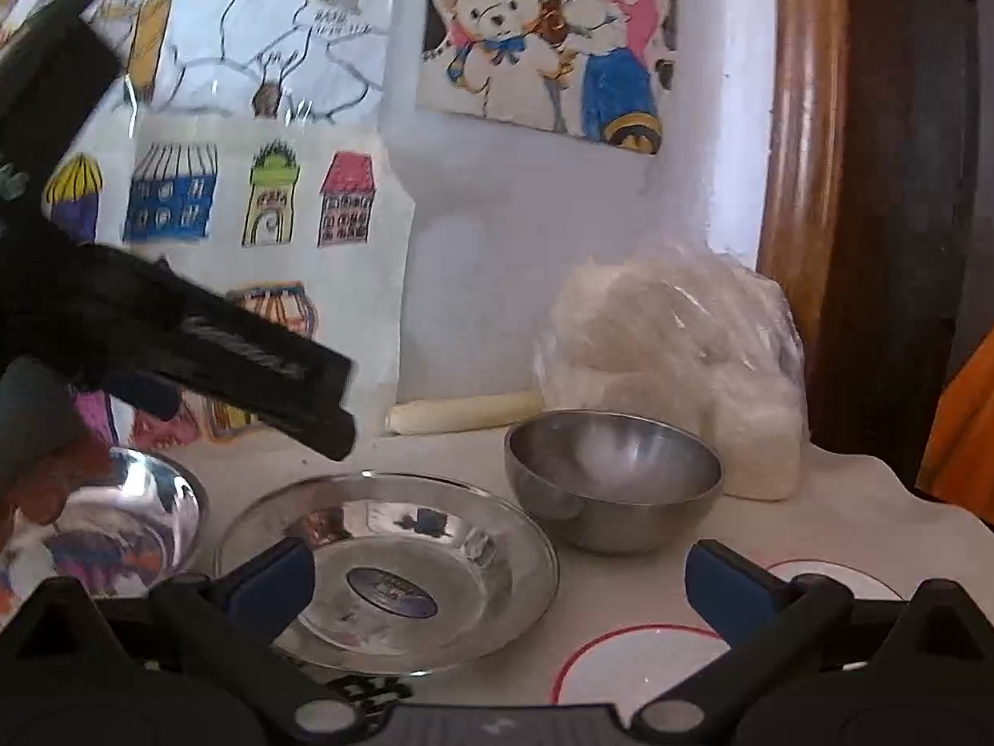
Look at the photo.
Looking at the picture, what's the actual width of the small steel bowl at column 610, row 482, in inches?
4.4

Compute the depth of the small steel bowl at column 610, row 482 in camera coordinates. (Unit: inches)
13.9

